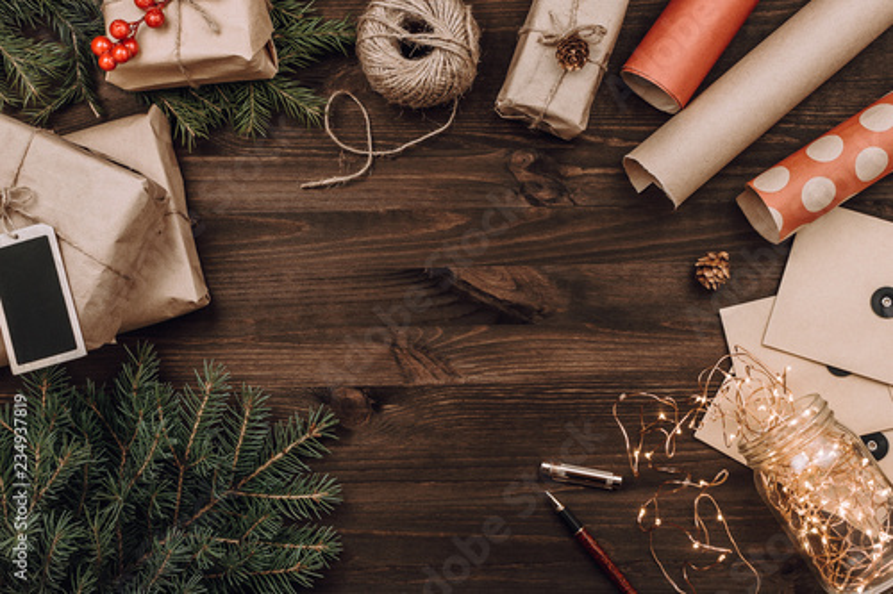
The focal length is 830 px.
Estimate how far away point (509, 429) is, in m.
0.639
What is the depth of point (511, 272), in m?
0.639
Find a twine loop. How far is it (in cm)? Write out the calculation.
Location: (368, 141)
Opposite edges: (300, 186), (458, 109)
Size in pixels = √((458 − 300)² + (186 − 109)²) = 176 px
Actual size ≈ 13.4 cm
Depth = focal length × actual size ÷ size in pixels = 830 × 13.4 ÷ 176 = 63.2 cm
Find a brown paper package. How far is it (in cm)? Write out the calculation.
Location: (172, 239)
Opposite edges: (133, 116), (175, 316)
Size in pixels = √((175 − 133)² + (316 − 116)²) = 204 px
Actual size ≈ 15.0 cm
Depth = focal length × actual size ÷ size in pixels = 830 × 15.0 ÷ 204 = 61.0 cm
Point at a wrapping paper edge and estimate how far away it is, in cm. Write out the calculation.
Location: (650, 91)
Opposite edges: (622, 70), (679, 111)
Size in pixels = √((679 − 622)² + (111 − 70)²) = 70 px
Actual size ≈ 5.3 cm
Depth = focal length × actual size ÷ size in pixels = 830 × 5.3 ÷ 70 = 62.8 cm
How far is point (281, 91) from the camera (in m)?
0.631
